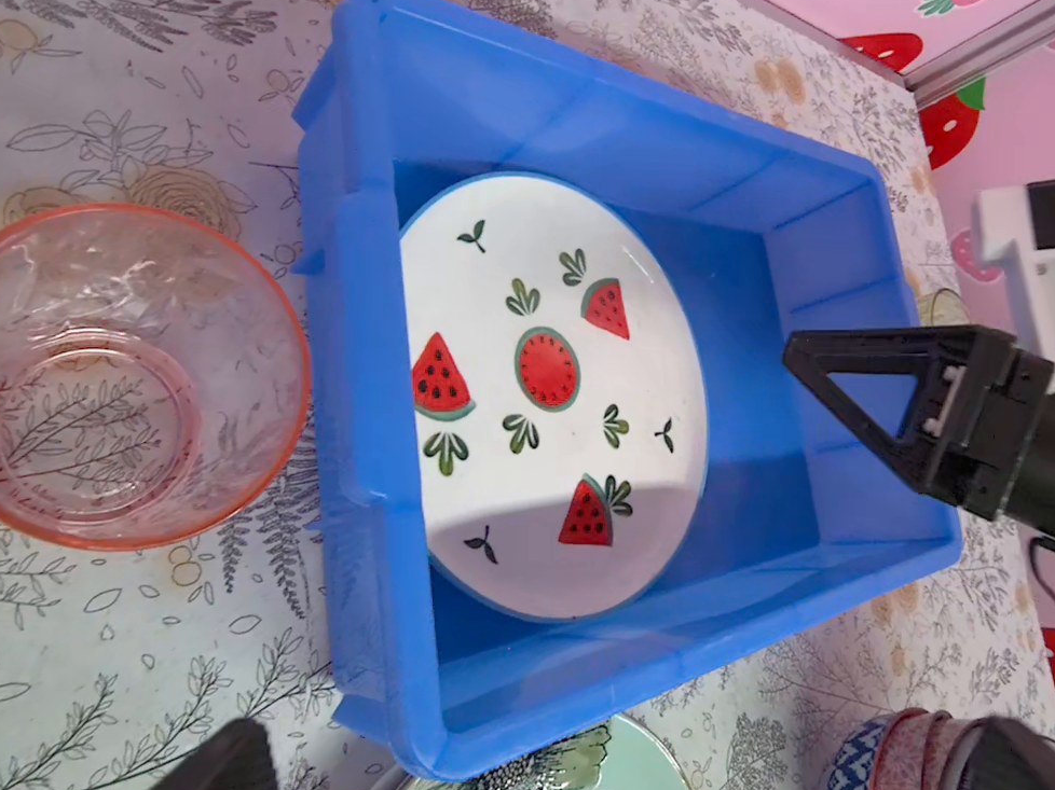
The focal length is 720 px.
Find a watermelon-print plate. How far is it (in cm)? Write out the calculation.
Position in the image: (562, 439)
Opposite edges: (535, 176), (580, 616)
Span in pixels = √((580 - 535)² + (616 - 176)²) = 442 px
True span ≈ 20.1 cm
Depth = focal length × true span / span in pixels = 720 × 20.1 / 442 = 32.7 cm
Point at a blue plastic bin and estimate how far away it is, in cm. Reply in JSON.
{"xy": [439, 98], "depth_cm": 30.9}
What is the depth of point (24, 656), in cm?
22.6
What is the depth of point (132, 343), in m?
0.26
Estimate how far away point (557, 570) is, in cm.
33.5
